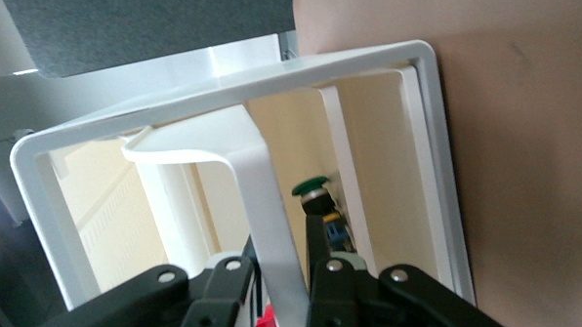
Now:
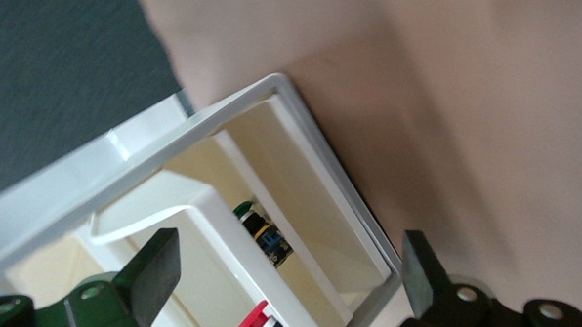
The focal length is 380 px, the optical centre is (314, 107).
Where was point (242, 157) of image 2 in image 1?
[344, 128]
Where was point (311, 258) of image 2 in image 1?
hidden
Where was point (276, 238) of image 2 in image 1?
[342, 234]
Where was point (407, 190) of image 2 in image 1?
[550, 263]
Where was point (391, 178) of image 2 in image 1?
[529, 234]
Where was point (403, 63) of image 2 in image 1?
out of view
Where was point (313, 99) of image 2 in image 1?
[460, 90]
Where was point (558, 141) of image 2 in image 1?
out of view
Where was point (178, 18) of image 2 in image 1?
out of view
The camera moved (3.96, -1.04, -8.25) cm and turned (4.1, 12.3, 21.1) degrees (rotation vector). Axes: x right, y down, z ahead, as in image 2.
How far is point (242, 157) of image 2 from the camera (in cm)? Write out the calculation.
Same point in image 1: (344, 128)
Lens distortion: small
Corrected for the turn = (344, 128) rotated by (-4.1, -12.3, -21.1) degrees = (274, 158)
Parallax in x = 274 - 242 = 32 px
Pixels from centre = 274 - 314 = -40 px
Depth = (focal length * move right - pixels from centre * move ahead) / parallax = (380 * 3.96 - (-40) * (-8.25)) / 32 = (1504.8 - 330) / 32 = 1174.8 / 32 = 36.7 cm
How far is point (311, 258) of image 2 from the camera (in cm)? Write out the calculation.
Same point in image 1: hidden, so can't triangulate
Depth by eye ≈ 38.7 cm
